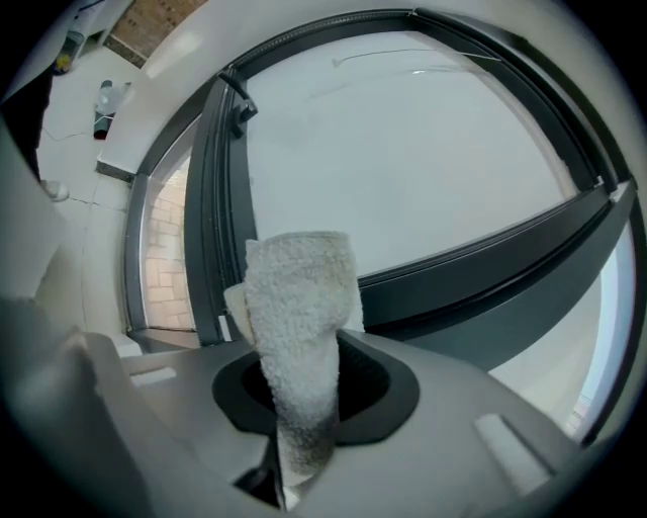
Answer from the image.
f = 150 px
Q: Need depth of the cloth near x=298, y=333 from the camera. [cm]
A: Around 7.6 centimetres
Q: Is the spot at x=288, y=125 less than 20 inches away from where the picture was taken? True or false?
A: True
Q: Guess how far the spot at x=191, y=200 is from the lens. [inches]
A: Around 7.4 inches
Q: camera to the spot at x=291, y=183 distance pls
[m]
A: Around 0.229 metres
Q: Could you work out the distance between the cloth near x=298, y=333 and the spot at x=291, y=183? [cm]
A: Around 22.4 centimetres
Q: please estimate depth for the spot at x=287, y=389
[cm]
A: Around 6.9 centimetres
